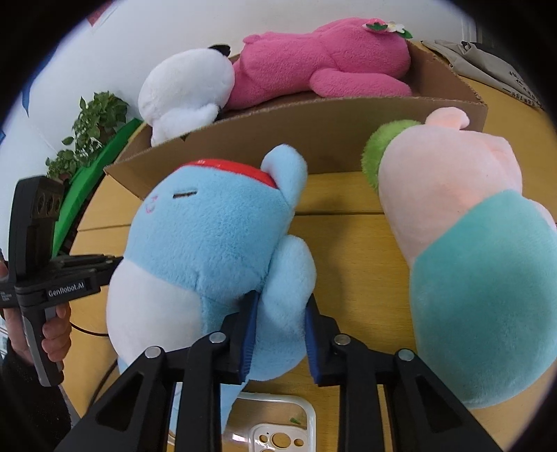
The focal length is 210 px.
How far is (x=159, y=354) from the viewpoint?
5.8 cm

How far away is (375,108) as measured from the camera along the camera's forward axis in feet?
0.387

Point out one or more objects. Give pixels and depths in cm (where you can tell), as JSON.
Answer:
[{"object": "clear phone case", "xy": [279, 428]}, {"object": "open brown cardboard box", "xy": [331, 139], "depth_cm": 15.4}, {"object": "yellow wooden counter", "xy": [348, 243], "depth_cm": 15.6}, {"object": "pink plush", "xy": [324, 66], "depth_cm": 21.5}, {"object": "red headband", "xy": [236, 168], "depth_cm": 11.4}, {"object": "white plush", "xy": [188, 90], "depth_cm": 20.6}]

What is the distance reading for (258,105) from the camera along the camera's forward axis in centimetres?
29.7

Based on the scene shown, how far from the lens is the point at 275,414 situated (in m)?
0.112

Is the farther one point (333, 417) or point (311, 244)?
point (311, 244)

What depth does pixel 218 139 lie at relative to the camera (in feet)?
0.543

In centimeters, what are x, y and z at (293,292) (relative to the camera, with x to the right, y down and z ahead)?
(0.6, 2.3, 9.5)

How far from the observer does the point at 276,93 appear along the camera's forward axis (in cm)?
27.0

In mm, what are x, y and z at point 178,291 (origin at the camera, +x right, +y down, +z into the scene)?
(-47, 24, 89)

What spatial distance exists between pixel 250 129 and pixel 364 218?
11.6cm

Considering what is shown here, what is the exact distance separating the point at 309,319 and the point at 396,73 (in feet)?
1.038

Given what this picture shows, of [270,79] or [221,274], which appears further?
[270,79]

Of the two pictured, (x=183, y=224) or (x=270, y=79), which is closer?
(x=183, y=224)

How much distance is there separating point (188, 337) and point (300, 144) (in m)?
0.158

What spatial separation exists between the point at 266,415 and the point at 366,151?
195 millimetres

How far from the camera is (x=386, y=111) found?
117 millimetres

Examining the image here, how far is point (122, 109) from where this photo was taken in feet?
2.449
